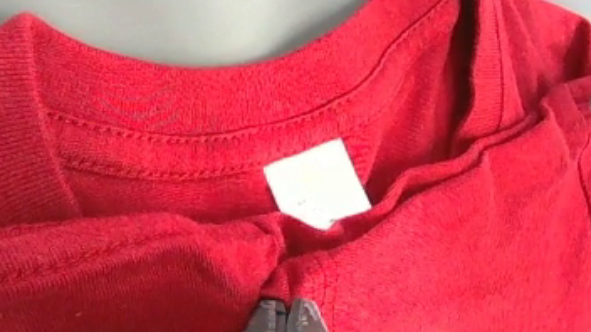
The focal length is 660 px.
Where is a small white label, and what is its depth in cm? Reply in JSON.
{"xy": [316, 188], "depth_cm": 17.5}
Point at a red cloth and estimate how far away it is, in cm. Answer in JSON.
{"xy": [29, 230], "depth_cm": 11.9}
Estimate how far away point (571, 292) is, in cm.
24.9
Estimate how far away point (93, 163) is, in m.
0.14
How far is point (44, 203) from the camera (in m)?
0.13
